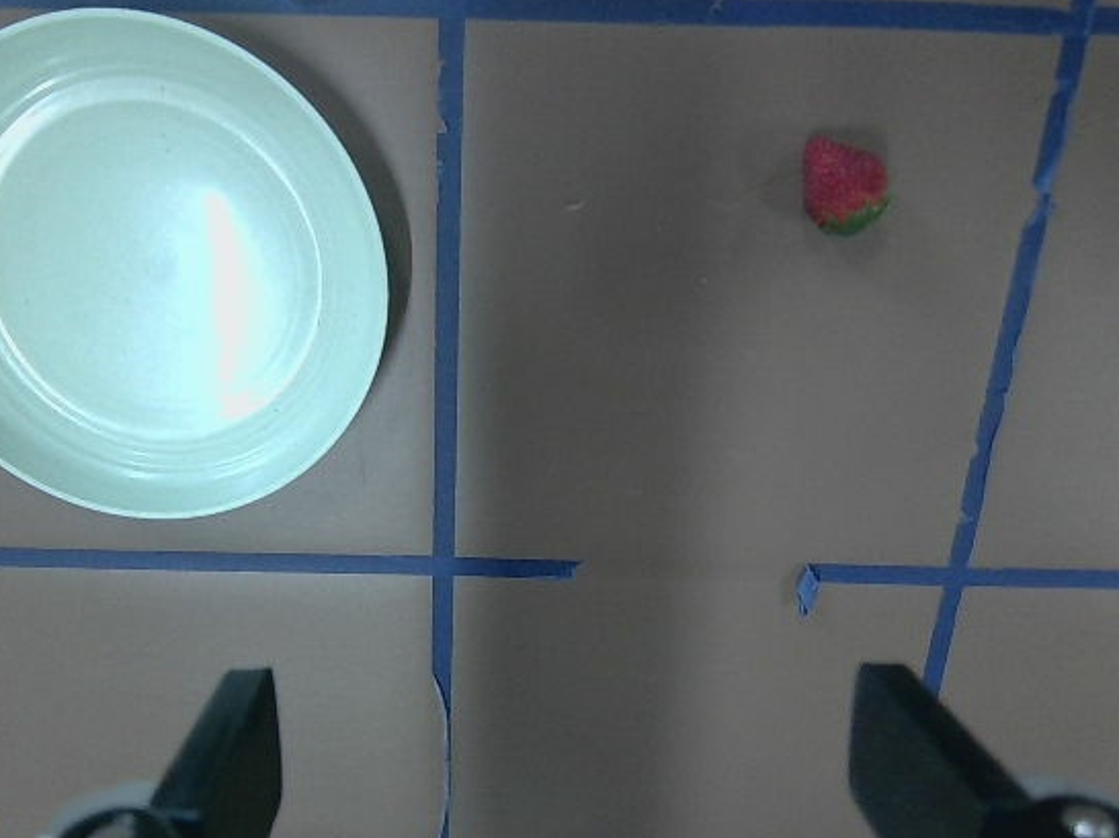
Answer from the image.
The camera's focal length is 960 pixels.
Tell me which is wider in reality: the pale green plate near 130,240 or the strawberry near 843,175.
the pale green plate
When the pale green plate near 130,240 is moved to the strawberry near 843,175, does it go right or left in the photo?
right
